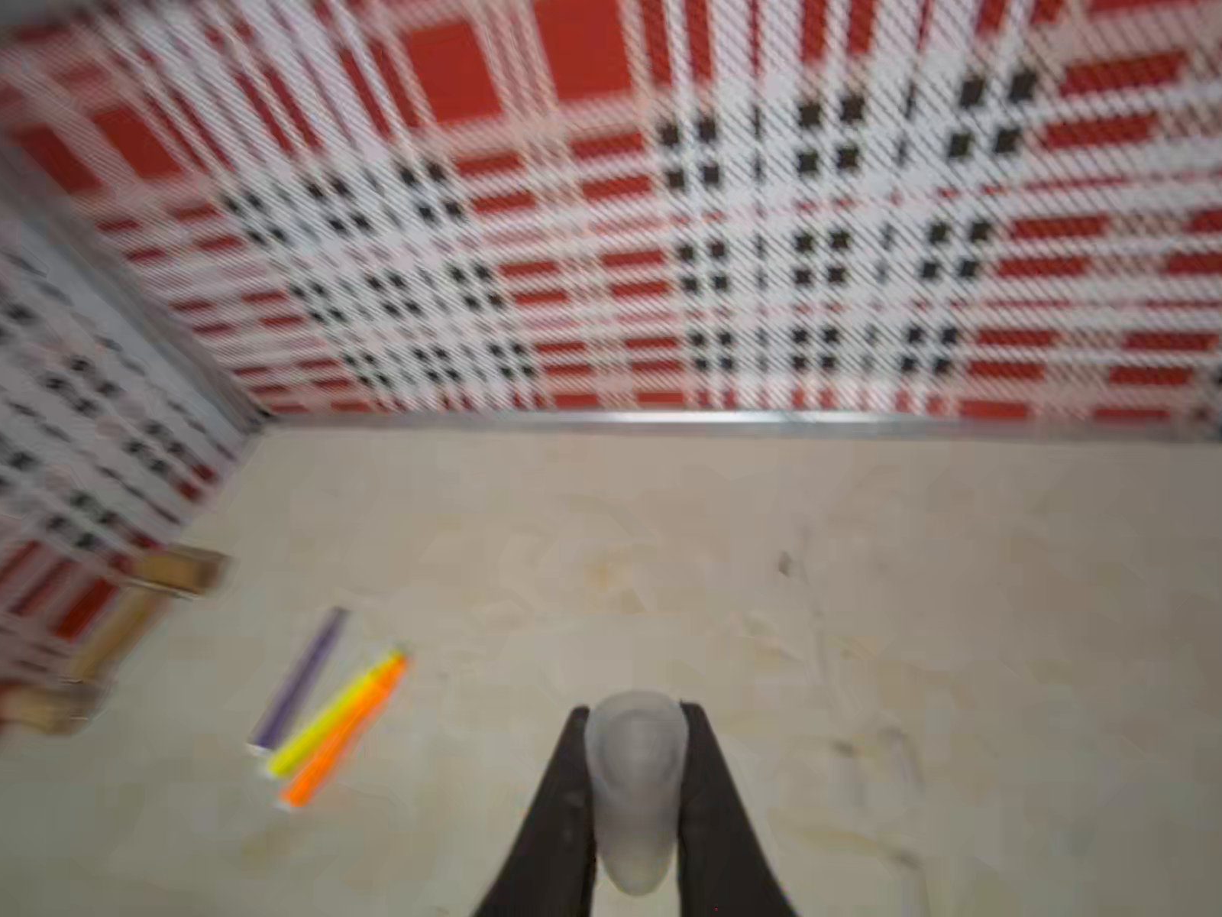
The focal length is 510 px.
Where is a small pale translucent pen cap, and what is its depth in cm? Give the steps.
Pixel: (632, 792)
Edge pixels: (593, 794), (680, 794)
Apparent size = 680 - 593 = 87 px
Real size ≈ 1.2 cm
Distance = focal length × real size / apparent size = 510 × 1.2 / 87 = 7.0 cm
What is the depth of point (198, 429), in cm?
73.5
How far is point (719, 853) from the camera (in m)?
0.06
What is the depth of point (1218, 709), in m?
0.34
